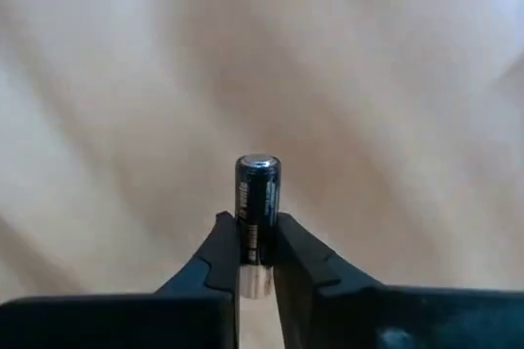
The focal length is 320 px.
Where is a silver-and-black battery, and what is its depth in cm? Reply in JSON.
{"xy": [259, 166], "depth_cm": 8.8}
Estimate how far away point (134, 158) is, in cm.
12.9
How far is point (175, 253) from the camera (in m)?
0.138
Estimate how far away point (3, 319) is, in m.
0.035
